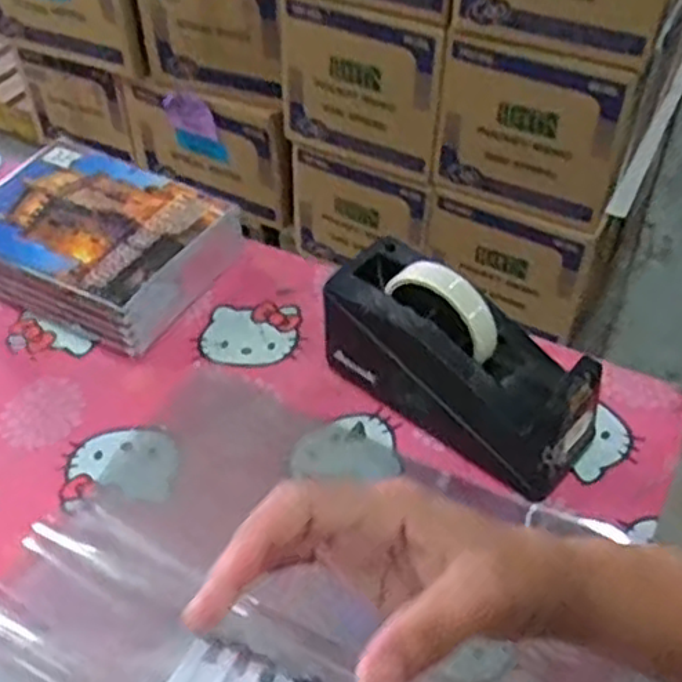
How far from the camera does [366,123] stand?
4.954 ft

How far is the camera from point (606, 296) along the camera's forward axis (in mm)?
1607

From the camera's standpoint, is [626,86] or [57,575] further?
[626,86]

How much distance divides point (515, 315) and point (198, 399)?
3.667 feet

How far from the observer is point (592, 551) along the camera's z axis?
32.9 cm

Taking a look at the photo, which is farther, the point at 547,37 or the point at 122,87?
the point at 122,87

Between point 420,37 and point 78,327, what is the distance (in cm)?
86.1

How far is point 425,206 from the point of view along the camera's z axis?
156.4 cm

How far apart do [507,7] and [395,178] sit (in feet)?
1.289

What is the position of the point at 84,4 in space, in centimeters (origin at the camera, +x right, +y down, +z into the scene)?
(-52.2, -68.5, 172.7)

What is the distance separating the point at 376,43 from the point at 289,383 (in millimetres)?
895

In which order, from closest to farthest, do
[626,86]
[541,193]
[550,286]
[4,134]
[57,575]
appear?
[57,575]
[626,86]
[541,193]
[550,286]
[4,134]

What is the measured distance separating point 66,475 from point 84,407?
60 millimetres

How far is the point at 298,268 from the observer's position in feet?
2.457

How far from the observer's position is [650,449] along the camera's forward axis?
610 mm

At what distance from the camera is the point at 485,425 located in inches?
22.36

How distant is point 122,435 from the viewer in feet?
2.056

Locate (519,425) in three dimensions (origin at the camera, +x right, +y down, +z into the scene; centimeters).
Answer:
(11.7, 5.6, 54.8)

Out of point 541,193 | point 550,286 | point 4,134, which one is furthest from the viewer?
point 4,134

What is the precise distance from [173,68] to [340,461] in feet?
4.470

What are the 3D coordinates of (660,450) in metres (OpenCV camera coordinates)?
(0.234, 0.080, 0.609)

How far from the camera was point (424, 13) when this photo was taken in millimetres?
1307

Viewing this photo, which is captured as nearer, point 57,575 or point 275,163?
point 57,575
